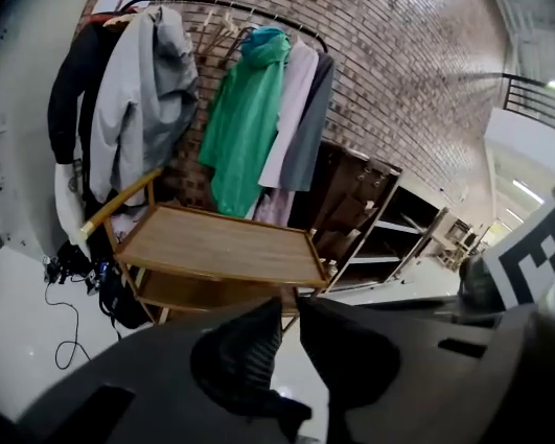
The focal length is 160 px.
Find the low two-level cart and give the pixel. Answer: x=220, y=246
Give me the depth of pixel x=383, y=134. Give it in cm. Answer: 101.0 centimeters
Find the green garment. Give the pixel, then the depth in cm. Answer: x=246, y=117, 47.0 centimeters
